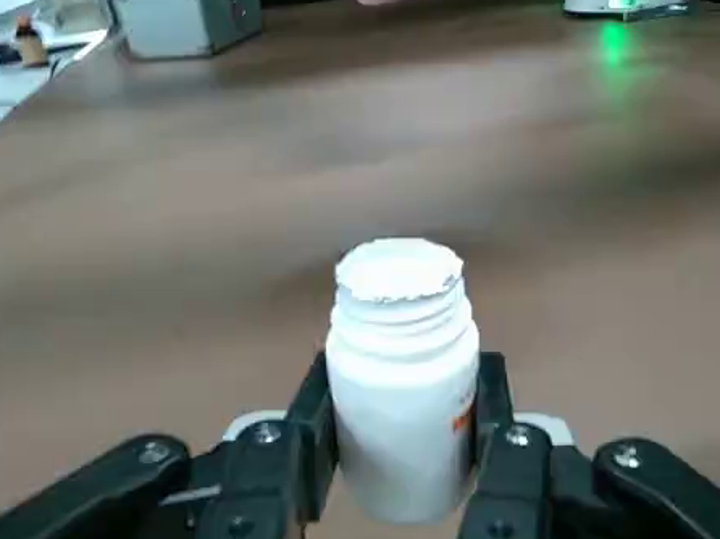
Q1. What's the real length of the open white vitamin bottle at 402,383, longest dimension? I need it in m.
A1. The actual length of the open white vitamin bottle at 402,383 is close to 0.060 m.

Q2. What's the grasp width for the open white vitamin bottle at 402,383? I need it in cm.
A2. Side to side, the width of the open white vitamin bottle at 402,383 is about 3.0 cm.

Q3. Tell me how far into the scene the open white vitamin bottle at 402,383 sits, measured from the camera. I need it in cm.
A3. From the lens, the open white vitamin bottle at 402,383 is about 12.2 cm away.

